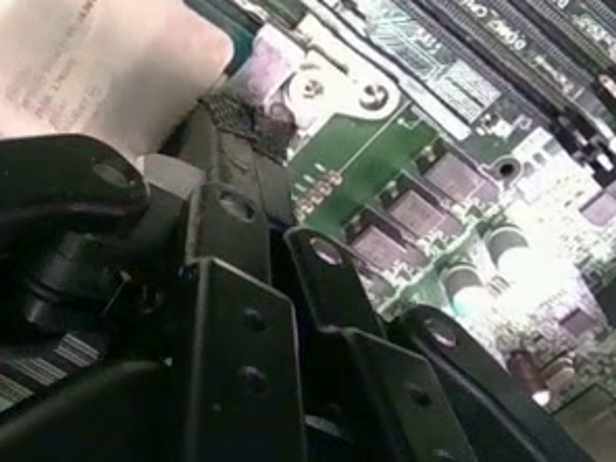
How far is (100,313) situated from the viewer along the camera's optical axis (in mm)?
108

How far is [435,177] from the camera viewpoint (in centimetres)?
16.5

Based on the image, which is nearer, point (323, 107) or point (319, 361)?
point (319, 361)

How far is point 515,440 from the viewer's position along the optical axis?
108mm

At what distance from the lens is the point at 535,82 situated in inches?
6.28

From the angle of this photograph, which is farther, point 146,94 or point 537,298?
point 537,298

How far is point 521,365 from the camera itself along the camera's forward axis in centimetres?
19.8

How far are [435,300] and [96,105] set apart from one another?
86mm

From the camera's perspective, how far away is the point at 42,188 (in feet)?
0.32

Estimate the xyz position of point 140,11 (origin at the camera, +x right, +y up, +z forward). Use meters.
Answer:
(-0.029, 0.038, 0.140)

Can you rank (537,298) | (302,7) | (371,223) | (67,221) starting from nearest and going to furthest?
(67,221) < (302,7) < (371,223) < (537,298)

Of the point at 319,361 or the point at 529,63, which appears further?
the point at 529,63

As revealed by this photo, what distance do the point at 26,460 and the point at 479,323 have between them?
0.458 feet

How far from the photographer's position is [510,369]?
19.9 centimetres

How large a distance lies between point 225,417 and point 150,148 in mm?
91

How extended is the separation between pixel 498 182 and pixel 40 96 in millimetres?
92

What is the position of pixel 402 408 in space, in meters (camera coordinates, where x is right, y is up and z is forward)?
(0.010, -0.019, 0.092)

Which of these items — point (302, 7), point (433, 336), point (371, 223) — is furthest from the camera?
point (371, 223)

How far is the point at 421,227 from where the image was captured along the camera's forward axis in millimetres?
171

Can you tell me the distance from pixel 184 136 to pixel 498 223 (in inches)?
2.72

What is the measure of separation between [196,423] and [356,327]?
0.04 metres

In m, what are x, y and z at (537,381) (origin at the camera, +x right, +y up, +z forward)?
(0.051, -0.034, 0.197)

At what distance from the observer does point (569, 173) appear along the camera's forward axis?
0.572 ft
